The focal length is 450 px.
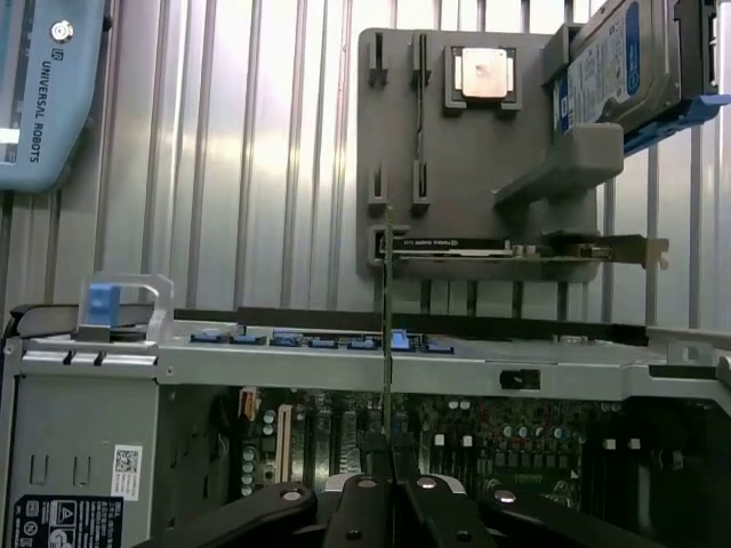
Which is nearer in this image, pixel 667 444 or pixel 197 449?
pixel 197 449

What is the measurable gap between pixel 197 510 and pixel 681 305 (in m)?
0.42

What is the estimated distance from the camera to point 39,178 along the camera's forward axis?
0.34m

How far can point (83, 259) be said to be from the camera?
1.225ft

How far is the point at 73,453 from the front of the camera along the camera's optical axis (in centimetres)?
21.0

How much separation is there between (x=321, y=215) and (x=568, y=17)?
0.943 feet

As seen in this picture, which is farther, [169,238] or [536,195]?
[169,238]

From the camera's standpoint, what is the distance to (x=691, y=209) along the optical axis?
397 millimetres

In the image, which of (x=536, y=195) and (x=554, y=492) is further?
(x=554, y=492)

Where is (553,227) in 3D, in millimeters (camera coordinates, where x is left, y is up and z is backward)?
(-162, 44, -384)

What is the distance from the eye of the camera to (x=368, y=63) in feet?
1.26

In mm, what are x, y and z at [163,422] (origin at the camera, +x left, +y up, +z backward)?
(99, -71, -221)

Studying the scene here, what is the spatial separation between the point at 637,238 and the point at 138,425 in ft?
0.98

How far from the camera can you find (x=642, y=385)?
232 millimetres

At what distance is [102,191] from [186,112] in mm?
98

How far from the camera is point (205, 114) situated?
385 millimetres

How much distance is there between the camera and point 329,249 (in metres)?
0.38

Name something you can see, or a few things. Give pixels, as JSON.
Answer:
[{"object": "ram", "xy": [388, 344]}]
